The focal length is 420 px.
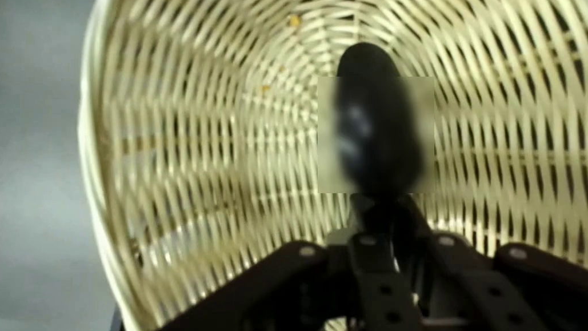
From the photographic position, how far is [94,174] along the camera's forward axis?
0.14 meters

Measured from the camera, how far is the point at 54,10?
3.279 ft

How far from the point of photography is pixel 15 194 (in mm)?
1129

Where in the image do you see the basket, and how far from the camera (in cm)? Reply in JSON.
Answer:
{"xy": [92, 160], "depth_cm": 14.3}

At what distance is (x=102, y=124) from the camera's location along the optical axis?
0.478ft

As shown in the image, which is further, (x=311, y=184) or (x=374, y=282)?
(x=311, y=184)

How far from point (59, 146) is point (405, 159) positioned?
1.13 m

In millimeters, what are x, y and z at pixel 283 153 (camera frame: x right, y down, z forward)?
(-5, -5, 186)

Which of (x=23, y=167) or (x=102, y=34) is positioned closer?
(x=102, y=34)

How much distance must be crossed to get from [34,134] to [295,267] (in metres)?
1.17

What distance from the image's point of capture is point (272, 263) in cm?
11.2

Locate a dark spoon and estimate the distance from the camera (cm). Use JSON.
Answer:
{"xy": [375, 131], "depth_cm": 14.4}

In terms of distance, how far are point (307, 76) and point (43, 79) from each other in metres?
1.07

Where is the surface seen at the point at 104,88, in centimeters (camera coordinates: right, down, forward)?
(-6.3, -2.6, 14.4)

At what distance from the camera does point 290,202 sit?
0.624 ft

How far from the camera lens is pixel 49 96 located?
105.0 centimetres

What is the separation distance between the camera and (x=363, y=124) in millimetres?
145

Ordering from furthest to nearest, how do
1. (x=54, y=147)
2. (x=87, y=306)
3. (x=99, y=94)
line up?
1. (x=87, y=306)
2. (x=54, y=147)
3. (x=99, y=94)

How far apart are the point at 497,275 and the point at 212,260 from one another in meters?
0.12
